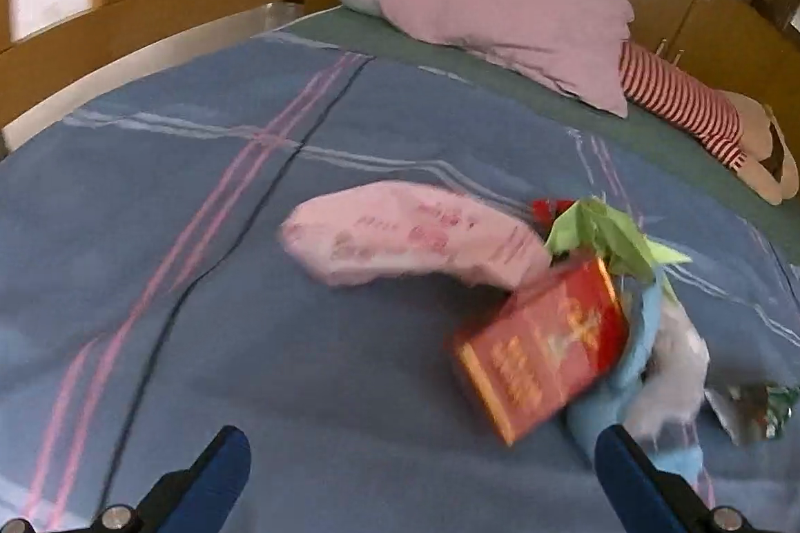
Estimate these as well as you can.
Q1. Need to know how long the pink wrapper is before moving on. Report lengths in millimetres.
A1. 137

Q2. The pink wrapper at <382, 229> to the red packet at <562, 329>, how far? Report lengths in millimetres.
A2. 104

